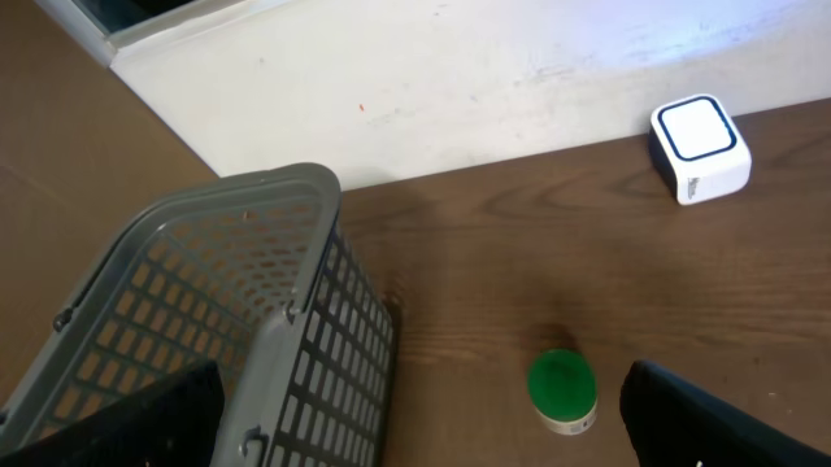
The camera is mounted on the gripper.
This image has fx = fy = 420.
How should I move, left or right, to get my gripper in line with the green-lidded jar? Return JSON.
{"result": "right"}
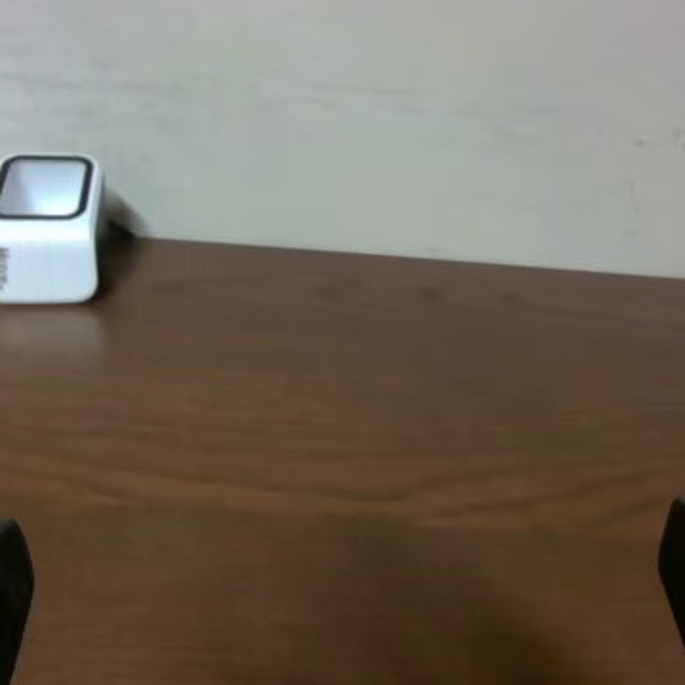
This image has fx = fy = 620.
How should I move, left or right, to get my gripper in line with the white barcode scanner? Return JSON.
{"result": "left"}
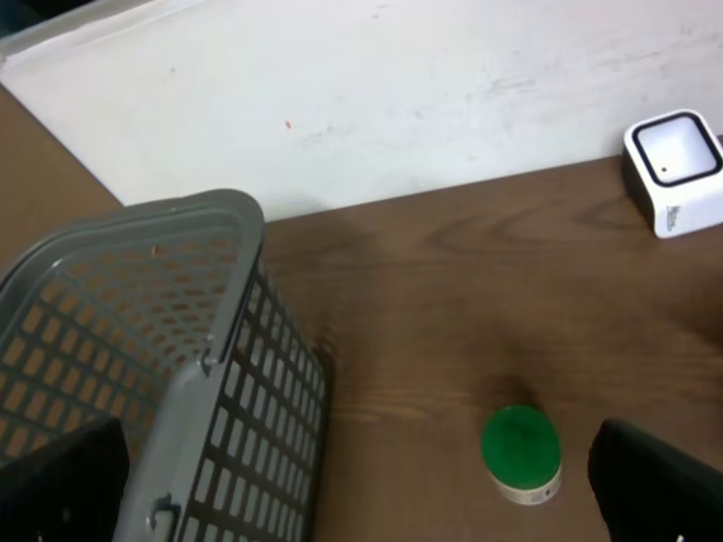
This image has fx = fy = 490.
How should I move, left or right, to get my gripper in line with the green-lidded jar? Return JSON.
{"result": "right"}
